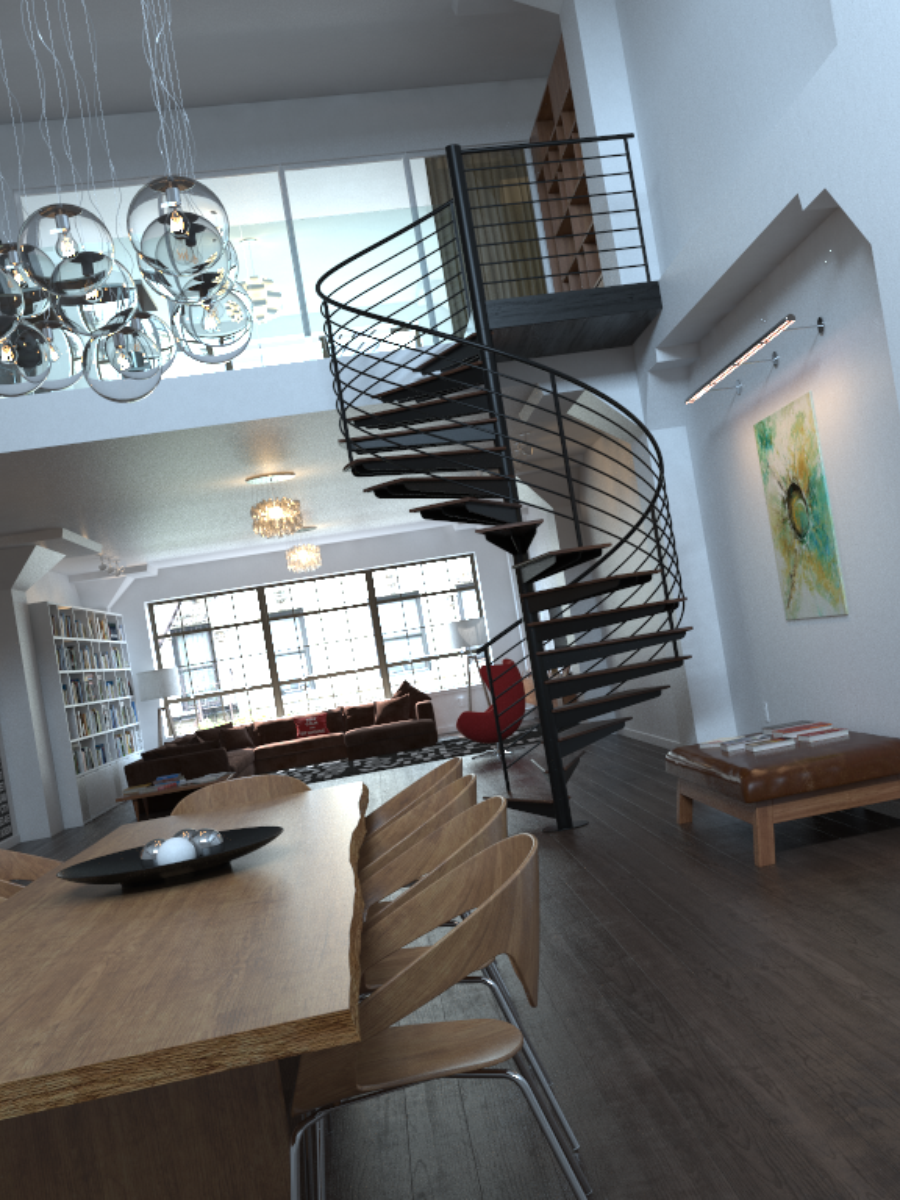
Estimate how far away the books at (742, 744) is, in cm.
742.2
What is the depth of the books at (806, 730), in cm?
752.7
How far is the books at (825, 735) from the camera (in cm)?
720.3
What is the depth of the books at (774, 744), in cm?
717.3
